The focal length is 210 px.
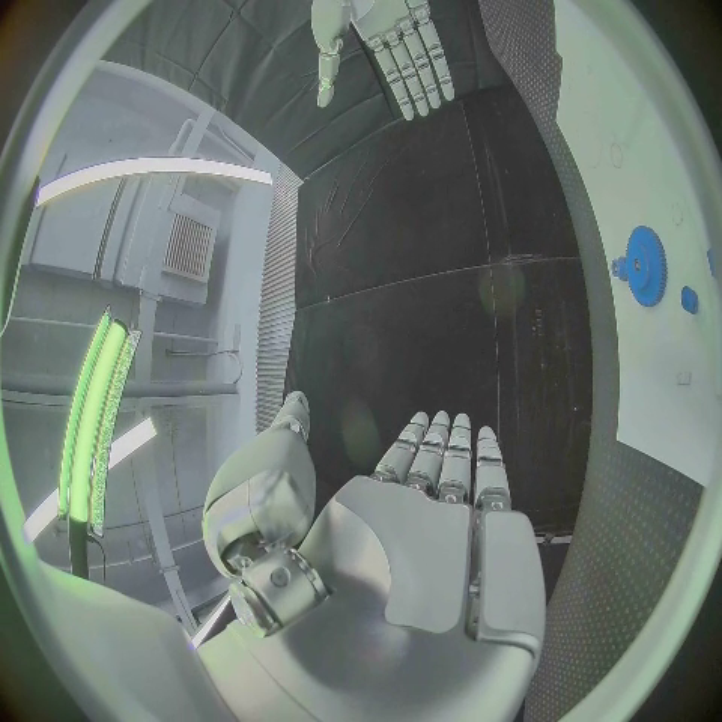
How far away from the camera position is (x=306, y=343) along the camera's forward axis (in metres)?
1.026

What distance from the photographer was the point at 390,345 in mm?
792

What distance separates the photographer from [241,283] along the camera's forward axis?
1471 mm

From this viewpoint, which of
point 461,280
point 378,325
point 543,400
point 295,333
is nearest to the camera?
point 543,400

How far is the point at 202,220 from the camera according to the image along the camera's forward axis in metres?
1.335

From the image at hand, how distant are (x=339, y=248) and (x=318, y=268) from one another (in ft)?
0.483

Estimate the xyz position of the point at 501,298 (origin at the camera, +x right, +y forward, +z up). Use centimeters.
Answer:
(46.7, 59.0, 17.2)

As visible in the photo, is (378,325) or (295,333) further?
(295,333)

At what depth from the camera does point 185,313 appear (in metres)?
1.381

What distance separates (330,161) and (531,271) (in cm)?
119.4

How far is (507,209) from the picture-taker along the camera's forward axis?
1.830 feet

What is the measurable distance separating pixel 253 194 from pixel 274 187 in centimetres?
40.2

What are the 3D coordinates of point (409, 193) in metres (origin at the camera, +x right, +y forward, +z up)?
(0.197, 0.764, 0.591)

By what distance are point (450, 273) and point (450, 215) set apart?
19.5 cm

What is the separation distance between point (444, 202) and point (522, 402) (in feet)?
2.189

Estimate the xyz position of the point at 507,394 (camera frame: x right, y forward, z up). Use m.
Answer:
(0.473, 0.572, -0.089)

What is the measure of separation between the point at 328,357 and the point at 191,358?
1424 millimetres

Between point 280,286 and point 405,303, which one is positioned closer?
point 405,303

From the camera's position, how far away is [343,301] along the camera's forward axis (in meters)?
0.915

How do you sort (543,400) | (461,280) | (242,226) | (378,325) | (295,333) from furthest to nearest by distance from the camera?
(242,226)
(295,333)
(378,325)
(461,280)
(543,400)

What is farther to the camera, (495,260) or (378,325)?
(378,325)

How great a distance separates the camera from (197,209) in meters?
1.274

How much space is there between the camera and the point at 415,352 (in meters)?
0.741
